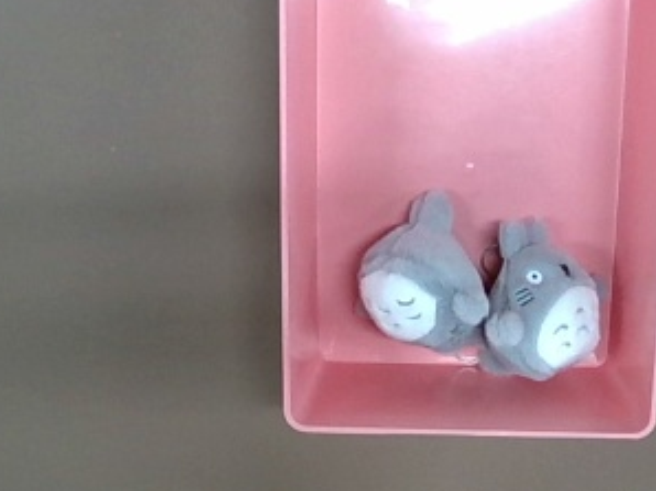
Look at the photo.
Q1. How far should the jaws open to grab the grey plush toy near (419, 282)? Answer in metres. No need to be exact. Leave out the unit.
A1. 0.08

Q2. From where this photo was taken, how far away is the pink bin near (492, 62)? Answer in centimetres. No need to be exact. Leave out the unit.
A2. 60

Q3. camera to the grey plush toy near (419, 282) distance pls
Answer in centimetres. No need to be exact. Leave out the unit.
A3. 56

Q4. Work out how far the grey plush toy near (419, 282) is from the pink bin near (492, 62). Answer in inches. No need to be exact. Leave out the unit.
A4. 7

